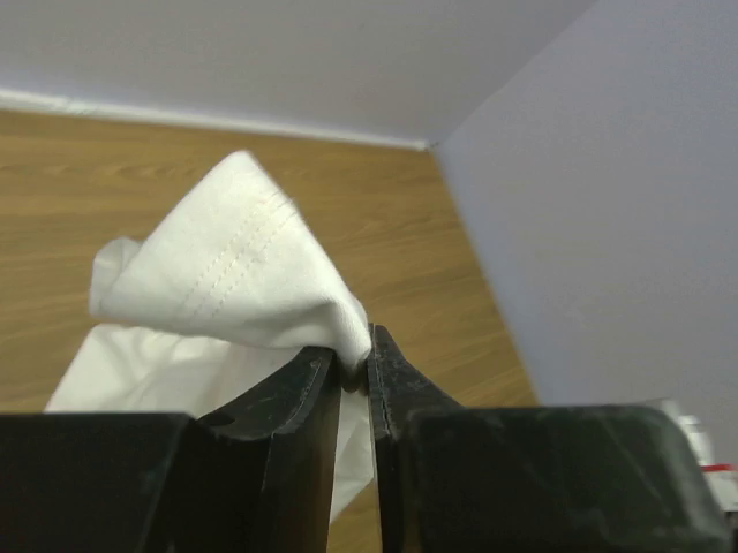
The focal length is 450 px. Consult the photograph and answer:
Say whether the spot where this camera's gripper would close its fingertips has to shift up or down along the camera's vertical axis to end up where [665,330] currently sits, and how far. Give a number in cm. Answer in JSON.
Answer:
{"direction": "down", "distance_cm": 4.4}

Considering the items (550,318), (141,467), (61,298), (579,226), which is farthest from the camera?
(550,318)

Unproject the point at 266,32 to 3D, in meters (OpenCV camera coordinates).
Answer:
(-0.107, -0.256, 0.457)

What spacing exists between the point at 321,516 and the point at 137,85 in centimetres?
50.2

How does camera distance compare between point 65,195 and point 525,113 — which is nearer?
point 65,195

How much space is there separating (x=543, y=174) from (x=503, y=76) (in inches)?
6.28

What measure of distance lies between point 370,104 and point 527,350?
43.9cm

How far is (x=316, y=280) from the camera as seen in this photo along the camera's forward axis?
0.126 meters

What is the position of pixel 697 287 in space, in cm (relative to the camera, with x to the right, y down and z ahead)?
(39.4, 0.5, 54.2)

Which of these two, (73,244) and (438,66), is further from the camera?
(438,66)

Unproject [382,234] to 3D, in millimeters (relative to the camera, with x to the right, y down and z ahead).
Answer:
(14, -67, 620)

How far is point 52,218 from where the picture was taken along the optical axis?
393 millimetres

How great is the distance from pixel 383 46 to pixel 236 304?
0.503 m

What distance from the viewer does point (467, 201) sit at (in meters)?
0.751

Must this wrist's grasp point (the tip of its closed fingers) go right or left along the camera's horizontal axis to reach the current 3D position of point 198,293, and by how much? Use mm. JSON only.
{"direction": "left", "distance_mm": 41}

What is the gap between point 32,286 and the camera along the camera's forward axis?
364 mm

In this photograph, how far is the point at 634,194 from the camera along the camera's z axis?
57.7 centimetres

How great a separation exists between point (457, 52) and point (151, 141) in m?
0.394

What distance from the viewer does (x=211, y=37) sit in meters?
0.439

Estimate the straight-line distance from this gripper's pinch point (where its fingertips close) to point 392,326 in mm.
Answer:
416

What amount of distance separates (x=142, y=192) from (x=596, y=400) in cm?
64.8

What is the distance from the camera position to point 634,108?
0.564m

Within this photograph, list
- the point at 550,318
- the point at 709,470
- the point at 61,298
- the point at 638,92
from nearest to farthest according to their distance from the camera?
the point at 709,470 → the point at 61,298 → the point at 638,92 → the point at 550,318

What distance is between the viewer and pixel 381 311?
1.839ft

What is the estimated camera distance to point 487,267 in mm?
724

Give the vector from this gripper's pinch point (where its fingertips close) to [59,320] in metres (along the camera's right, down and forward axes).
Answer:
(-0.250, 0.015, 0.215)

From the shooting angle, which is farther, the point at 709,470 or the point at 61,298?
the point at 61,298
